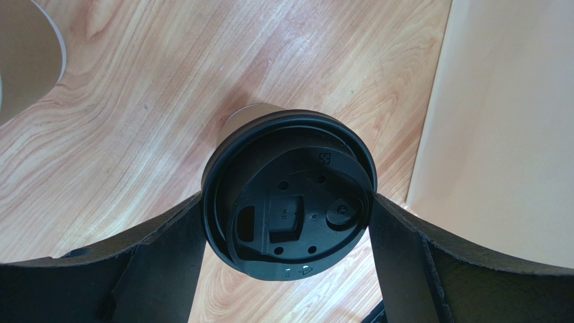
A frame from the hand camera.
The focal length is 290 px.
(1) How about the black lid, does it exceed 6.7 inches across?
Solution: no
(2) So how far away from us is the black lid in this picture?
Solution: 4.6 inches
